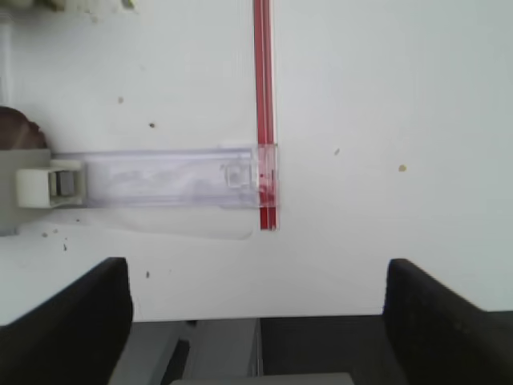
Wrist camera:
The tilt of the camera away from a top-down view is 8°.
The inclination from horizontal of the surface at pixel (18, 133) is 81°.
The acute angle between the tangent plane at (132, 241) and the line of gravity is 90°.
